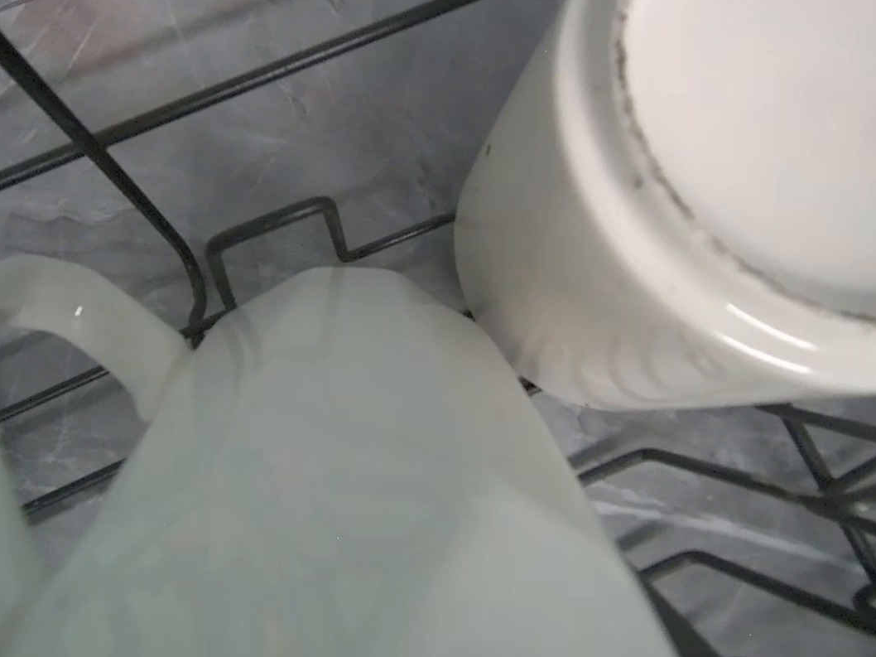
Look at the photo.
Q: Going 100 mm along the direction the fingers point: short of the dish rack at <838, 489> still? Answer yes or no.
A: no
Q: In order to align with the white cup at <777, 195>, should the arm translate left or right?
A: right
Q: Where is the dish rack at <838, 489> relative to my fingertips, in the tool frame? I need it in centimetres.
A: right: 14.6 cm, down: 4.6 cm, forward: 5.8 cm
